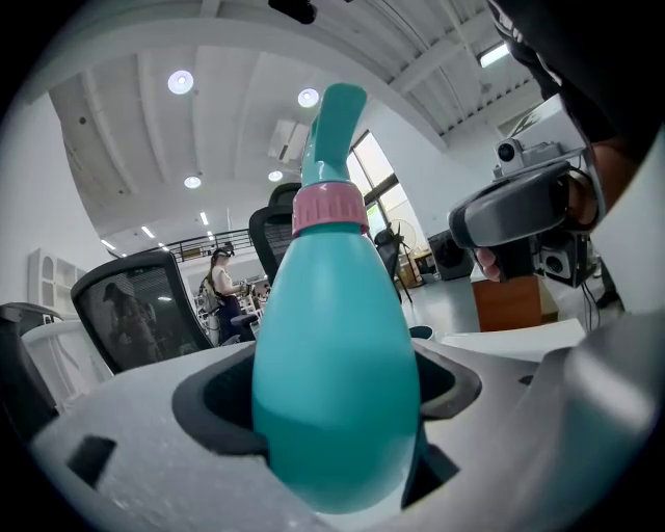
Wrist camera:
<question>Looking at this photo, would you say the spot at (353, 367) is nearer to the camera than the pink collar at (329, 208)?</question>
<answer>yes</answer>
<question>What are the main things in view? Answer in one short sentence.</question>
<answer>A teal spray bottle, office chairs, people, a handheld device with cameras and ceiling lights are in view.</answer>
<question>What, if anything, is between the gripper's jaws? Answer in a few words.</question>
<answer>A teal spray bottle</answer>
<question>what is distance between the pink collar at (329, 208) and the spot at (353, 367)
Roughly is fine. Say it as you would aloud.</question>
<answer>eight centimetres</answer>
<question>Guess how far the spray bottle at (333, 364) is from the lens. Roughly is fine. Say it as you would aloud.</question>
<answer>six centimetres</answer>
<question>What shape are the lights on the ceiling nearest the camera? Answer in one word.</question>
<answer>Round</answer>
